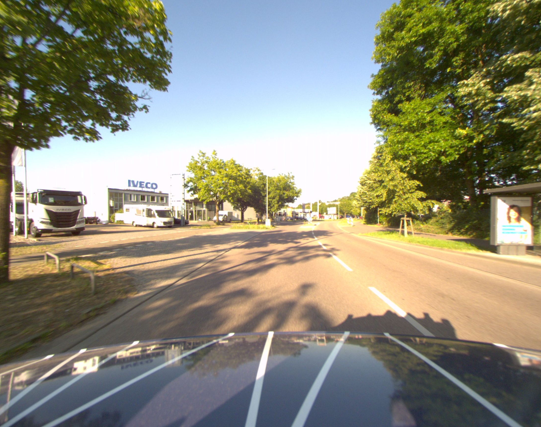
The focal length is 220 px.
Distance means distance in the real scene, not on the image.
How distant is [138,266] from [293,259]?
542 cm

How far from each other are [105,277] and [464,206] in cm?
2489

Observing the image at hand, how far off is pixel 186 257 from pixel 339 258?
626cm

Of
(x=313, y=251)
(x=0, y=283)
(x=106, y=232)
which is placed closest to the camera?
(x=0, y=283)

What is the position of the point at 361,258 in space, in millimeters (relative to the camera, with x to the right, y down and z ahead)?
(3647, 1806, 8893)

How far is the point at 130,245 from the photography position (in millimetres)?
12161

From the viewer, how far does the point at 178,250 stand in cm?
1090

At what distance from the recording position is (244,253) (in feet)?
33.9

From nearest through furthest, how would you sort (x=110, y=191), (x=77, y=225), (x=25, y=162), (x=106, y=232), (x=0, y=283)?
1. (x=0, y=283)
2. (x=25, y=162)
3. (x=77, y=225)
4. (x=106, y=232)
5. (x=110, y=191)

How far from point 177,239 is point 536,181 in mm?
18996

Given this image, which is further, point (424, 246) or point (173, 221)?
point (173, 221)

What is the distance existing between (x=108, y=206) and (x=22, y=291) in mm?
38540

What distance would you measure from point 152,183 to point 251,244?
1477 inches

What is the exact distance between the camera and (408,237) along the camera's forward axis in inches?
626

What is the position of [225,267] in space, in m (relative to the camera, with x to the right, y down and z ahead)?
(-1.52, 1.83, 7.55)

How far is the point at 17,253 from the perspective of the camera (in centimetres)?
956

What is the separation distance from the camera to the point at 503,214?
8.19 metres

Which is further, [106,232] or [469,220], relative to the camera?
[106,232]

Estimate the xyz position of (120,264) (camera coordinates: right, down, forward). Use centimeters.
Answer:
(-528, 179, 788)

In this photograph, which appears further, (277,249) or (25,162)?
(25,162)

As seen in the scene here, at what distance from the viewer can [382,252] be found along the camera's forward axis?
34.5ft

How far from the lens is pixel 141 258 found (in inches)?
349

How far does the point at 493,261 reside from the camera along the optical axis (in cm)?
768
